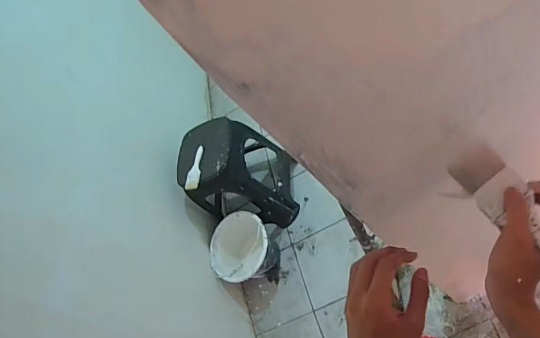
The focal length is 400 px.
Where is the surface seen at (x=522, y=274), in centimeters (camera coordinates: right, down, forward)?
(22.0, 9.7, 29.1)

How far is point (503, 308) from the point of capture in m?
0.30

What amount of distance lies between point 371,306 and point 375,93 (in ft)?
0.61

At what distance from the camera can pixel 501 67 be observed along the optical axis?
0.967ft

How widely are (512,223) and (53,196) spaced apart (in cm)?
133.3

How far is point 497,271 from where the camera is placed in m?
0.30

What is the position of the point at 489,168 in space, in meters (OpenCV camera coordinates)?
(0.213, -0.001, 0.346)

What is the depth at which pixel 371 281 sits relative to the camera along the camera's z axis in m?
0.35

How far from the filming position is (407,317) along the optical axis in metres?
0.33

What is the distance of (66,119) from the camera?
122.3cm

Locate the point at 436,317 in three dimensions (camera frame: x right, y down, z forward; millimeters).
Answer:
(558, 529, 1231)

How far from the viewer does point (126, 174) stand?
1494 mm

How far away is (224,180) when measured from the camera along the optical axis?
4.896 ft

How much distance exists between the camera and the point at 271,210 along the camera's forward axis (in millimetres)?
1668
